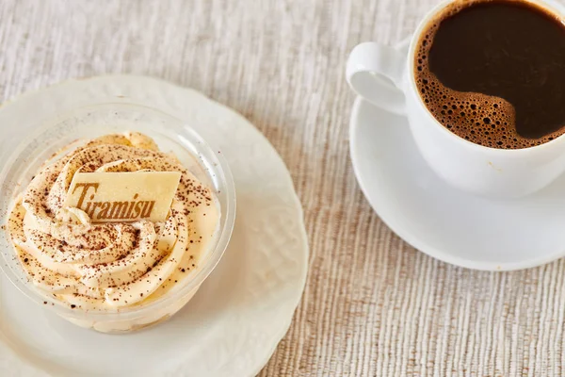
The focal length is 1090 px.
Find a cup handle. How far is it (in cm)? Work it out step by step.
Location: (378, 75)
Edge pixels: (360, 44), (400, 114)
Apparent size = √((400 − 360)² + (114 − 44)²) = 81 px
Actual size ≈ 2.9 cm
Distance from the camera = focal length × actual size / apparent size = 1090 × 2.9 / 81 = 39.0 cm
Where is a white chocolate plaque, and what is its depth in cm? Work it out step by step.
Location: (123, 195)
Edge pixels: (67, 196), (175, 191)
Apparent size = √((175 − 67)² + (196 − 191)²) = 108 px
Actual size ≈ 3.8 cm
Distance from the camera = focal length × actual size / apparent size = 1090 × 3.8 / 108 = 38.4 cm
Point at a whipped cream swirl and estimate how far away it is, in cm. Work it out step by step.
Location: (112, 245)
Edge pixels: (12, 241), (217, 219)
Apparent size = √((217 − 12)² + (241 − 219)²) = 206 px
Actual size ≈ 7.1 cm
Distance from the camera = focal length × actual size / apparent size = 1090 × 7.1 / 206 = 37.6 cm
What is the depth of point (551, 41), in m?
0.390
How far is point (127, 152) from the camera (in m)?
0.393
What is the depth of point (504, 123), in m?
0.382
